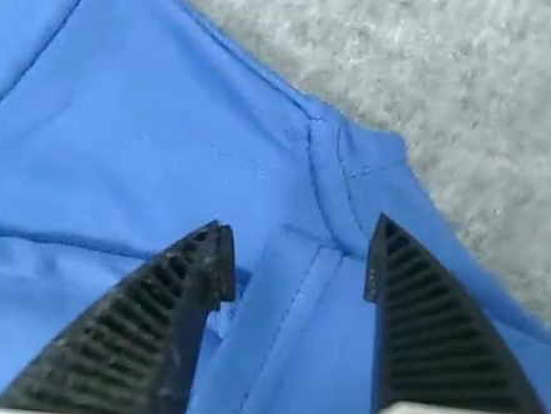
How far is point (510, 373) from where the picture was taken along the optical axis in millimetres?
89

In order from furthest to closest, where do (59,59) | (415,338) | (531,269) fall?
(531,269)
(59,59)
(415,338)

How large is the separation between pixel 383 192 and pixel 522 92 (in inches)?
1.73

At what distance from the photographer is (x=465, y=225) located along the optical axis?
159mm

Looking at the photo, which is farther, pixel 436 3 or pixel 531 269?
pixel 531 269

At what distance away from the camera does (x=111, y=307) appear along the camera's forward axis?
0.105 meters

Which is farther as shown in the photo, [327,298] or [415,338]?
[327,298]

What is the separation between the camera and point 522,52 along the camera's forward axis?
0.147 metres

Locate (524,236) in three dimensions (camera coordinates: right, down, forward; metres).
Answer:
(0.068, 0.008, 0.161)

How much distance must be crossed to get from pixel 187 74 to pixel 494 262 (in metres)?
0.099

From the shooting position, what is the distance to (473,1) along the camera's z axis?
5.61 inches

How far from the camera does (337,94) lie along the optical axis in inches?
5.80

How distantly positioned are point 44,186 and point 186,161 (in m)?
0.040

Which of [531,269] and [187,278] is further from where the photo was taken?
[531,269]

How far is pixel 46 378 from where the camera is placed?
0.090 meters

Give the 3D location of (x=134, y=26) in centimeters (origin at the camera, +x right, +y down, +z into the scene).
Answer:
(-3.6, -4.5, 13.9)

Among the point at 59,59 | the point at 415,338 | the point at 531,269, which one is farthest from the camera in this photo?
the point at 531,269

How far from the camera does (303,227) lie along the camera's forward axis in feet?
0.503

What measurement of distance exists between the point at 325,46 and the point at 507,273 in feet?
0.267

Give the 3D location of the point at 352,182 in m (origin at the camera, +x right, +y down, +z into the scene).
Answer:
(0.020, -0.006, 0.149)

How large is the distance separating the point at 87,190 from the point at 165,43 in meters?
0.045

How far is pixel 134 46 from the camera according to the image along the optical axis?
5.52 inches

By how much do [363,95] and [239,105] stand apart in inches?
1.27
